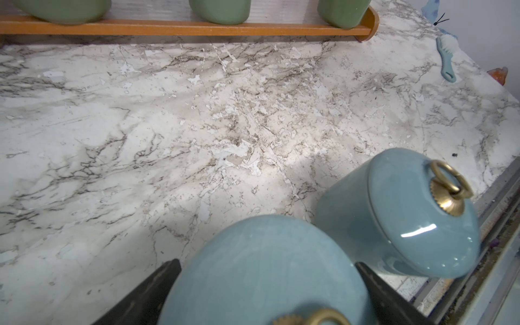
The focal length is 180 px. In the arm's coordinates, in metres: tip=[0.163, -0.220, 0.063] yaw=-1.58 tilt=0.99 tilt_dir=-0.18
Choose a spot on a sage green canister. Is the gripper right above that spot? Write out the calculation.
Sage green canister: at (396, 213)
Going straight down, the gripper lands at: (245, 269)
Error right in the picture ≈ 0.069 m
Error up in the picture ≈ 0.024 m
Picture right, in the arm's axes = (cos(yaw), sin(yaw)) = (cos(-1.58), sin(-1.58)) = (-0.009, -1.000)
Picture up, in the arm's axes = (-sin(yaw), cos(yaw)) = (1.000, -0.009)
Move = error right · picture right + error up · picture up = 0.069 · (-0.009, -1.000) + 0.024 · (1.000, -0.009) = (0.023, -0.069) m
Goal = tip + move = (0.163, -0.220) + (0.023, -0.069) = (0.186, -0.289) m
Length of the move = √(0.023² + (-0.069)²) = 0.073 m
Lined up (within 0.02 m)? 0.073 ≥ 0.02, so no
